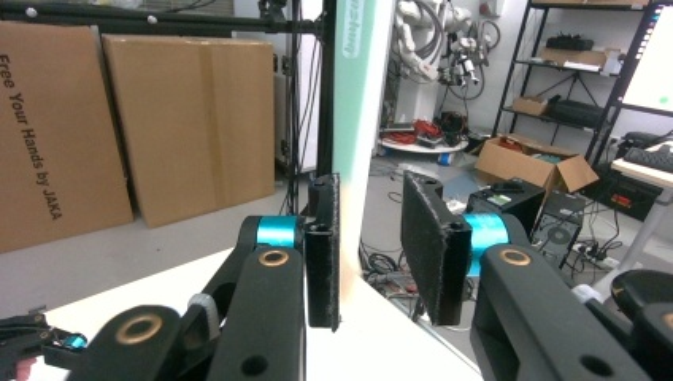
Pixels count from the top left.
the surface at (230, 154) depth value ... 1.91 metres
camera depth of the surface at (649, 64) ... 1.21 metres
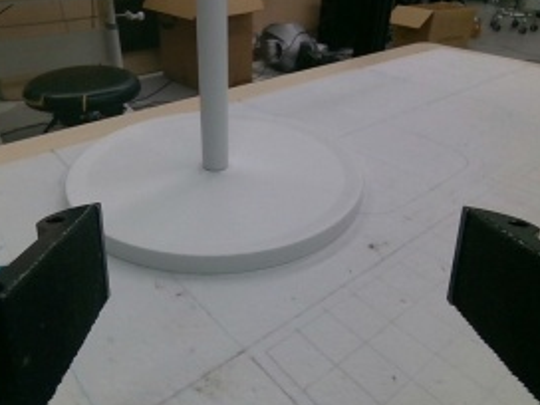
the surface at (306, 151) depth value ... 0.35 metres
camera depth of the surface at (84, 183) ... 0.29 metres
